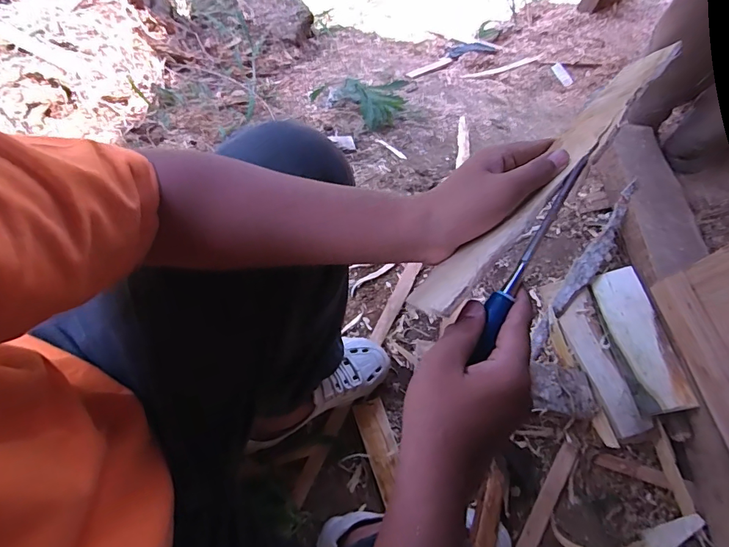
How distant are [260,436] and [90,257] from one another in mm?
443

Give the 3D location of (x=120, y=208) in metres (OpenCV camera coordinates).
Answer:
(-0.156, -0.042, 0.276)

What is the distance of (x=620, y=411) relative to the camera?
73.3cm

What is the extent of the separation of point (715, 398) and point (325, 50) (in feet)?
4.055

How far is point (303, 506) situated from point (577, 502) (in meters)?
0.445

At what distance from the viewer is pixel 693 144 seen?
0.935 meters

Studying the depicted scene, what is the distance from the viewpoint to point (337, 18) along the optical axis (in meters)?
1.537

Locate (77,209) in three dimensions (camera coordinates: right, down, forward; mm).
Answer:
(-166, -37, 249)

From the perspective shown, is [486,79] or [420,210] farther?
[486,79]

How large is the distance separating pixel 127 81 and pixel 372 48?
78.2cm

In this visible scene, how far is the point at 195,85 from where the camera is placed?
1.023m

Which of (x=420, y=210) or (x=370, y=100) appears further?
(x=370, y=100)

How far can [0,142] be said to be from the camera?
0.726 feet

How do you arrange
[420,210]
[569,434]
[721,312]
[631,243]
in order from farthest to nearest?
[631,243] → [569,434] → [721,312] → [420,210]

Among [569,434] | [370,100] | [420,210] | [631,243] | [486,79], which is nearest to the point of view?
[420,210]

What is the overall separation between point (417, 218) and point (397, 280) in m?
0.523

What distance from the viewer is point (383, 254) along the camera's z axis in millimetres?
355

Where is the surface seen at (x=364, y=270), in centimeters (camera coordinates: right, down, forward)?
(-0.1, -0.5, 85.4)

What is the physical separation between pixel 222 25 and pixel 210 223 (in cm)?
106.7

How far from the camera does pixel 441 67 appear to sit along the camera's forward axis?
4.644 ft

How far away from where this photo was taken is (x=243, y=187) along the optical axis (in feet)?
1.096

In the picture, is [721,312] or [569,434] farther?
[569,434]

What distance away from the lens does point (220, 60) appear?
109.1 cm
